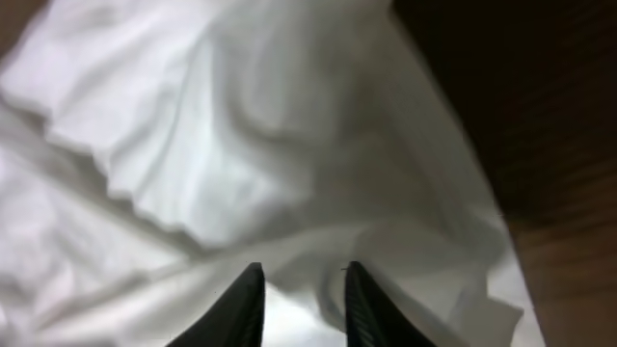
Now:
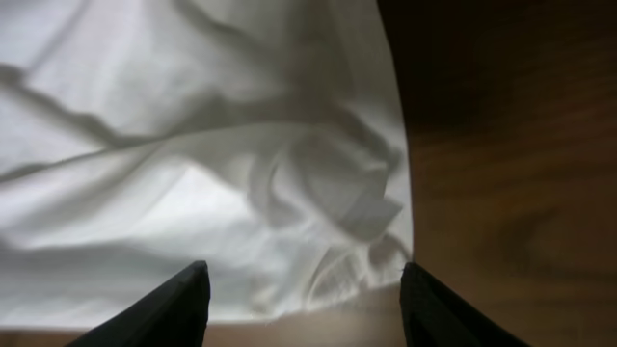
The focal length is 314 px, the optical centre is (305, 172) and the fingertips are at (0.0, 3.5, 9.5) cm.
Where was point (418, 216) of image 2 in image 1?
[546, 321]
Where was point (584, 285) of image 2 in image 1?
out of view
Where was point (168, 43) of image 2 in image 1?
[233, 157]
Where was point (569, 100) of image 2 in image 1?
out of view
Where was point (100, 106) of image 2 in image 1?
[187, 216]
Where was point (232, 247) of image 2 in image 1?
out of view
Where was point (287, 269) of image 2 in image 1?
out of view
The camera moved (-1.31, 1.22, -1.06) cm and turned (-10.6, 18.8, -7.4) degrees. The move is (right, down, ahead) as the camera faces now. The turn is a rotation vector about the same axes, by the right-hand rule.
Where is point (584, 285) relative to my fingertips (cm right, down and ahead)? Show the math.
In image 1: out of view, so can't triangulate
Depth: about 16.0 cm
Right of the camera: about 14.4 cm
Down from the camera: about 5.9 cm
From the fingertips = (right, down, depth) - fingertips = (14.4, 5.9, 16.0) - (0.0, 3.5, 9.5) = (14.4, 2.4, 6.5) cm
Between the fingers? no
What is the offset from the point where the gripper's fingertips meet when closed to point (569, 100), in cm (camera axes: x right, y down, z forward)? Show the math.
In image 1: out of view, so can't triangulate
Depth: about 13.6 cm
Right of the camera: about 11.6 cm
Down from the camera: about -3.1 cm
From the fingertips = (right, down, depth) - fingertips = (11.6, -3.1, 13.6) - (0.0, 3.5, 9.5) = (11.6, -6.6, 4.1) cm
Between the fingers? no
